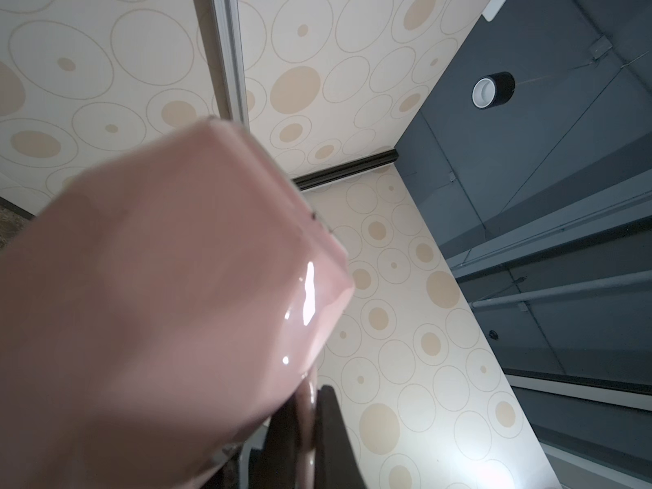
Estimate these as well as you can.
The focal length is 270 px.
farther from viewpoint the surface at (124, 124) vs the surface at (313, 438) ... The surface at (124, 124).
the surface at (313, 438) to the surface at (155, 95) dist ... 20.3 inches.
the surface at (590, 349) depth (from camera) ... 91.2 inches.
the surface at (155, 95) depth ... 16.4 inches.
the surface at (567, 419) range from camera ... 94.0 inches.
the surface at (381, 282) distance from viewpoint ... 32.2 inches.
